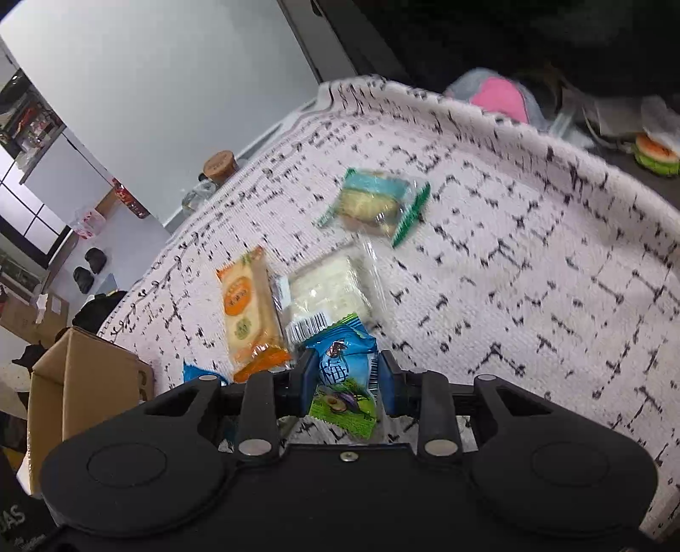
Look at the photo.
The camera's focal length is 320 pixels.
So how far away from us is point (x=510, y=262) in this picture? Tell me briefly.
Depth: 7.2 in.
what is distance between point (x=211, y=249) and point (x=135, y=364)
Tell me briefly.
Just about 5.4 in.
Which is at less depth: point (x=554, y=412) or point (x=135, y=364)? Tell me briefly.
The nearer one is point (x=554, y=412).
Point (x=510, y=262) and point (x=554, y=412): distance? Tell me briefly.
Roughly 5.5 in.
Quick one: depth of point (x=553, y=252)? Tell me briefly.
Roughly 6.8 in.
Please verify whether the lens is less than 4 in from point (x=585, y=299). Answer yes or no.
no
If I'm looking through this camera, how far away is point (x=211, y=249)? Tell me briefly.
I'd say 11.7 in.
